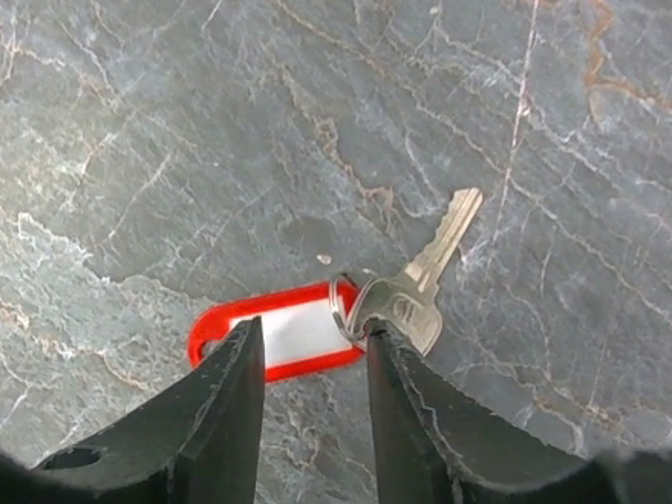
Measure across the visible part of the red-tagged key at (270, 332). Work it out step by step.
Actual span ≈ 2.1 cm
Endpoints: (263, 296), (281, 379)
Span in pixels = sqrt((281 - 263)^2 + (379 - 296)^2) = 85 px
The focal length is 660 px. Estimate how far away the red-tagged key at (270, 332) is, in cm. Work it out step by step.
Depth = focal length * actual span / span in pixels = 660 * 2.1 / 85 = 16.3 cm
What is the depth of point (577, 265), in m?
0.183
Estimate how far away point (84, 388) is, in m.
0.166
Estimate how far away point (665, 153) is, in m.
0.187
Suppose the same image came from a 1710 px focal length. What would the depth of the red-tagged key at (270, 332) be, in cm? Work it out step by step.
Depth = focal length * actual span / span in pixels = 1710 * 2.1 / 85 = 42.2 cm
